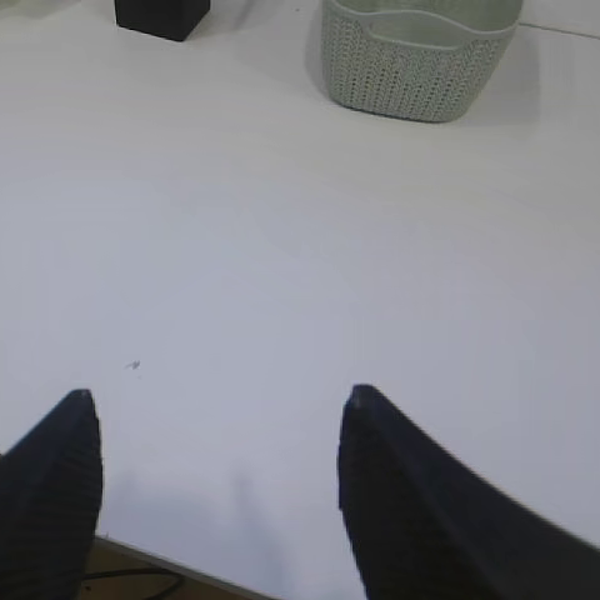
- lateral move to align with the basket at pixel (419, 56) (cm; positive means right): +16.2
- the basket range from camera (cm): 47.3
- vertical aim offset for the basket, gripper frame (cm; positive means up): +3.0
